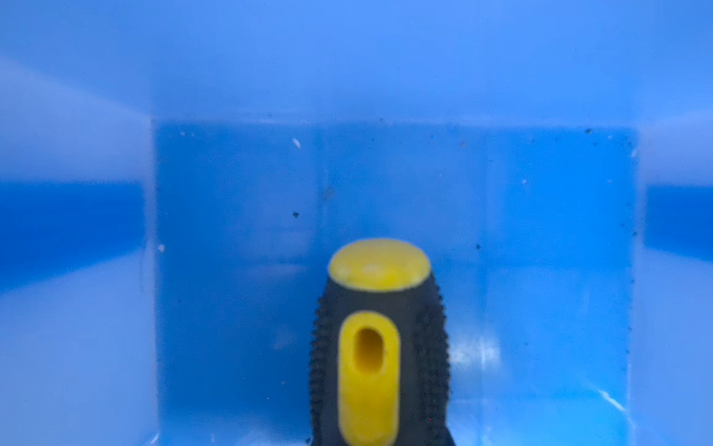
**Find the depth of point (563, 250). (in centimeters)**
11.1 cm

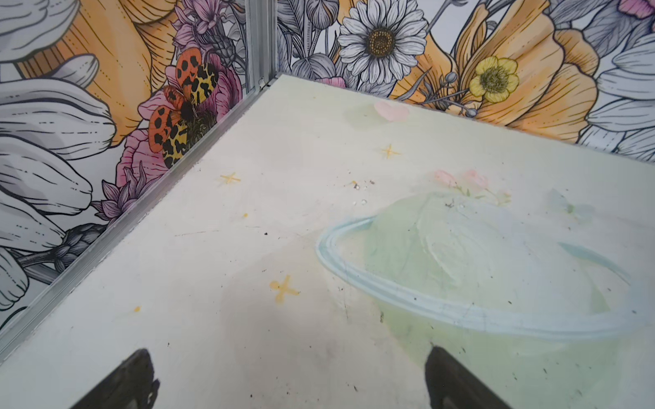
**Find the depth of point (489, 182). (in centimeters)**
34.7 cm

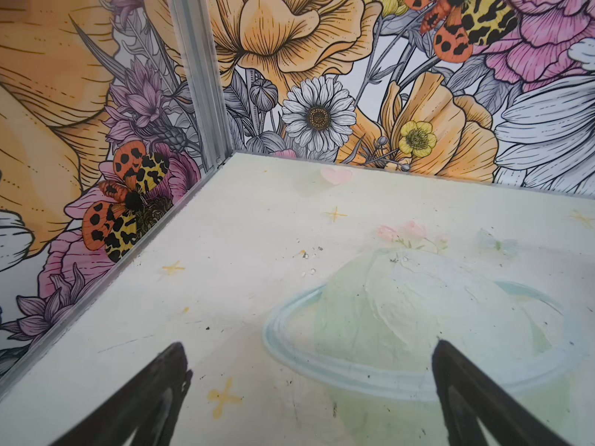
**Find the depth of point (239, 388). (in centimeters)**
18.9 cm

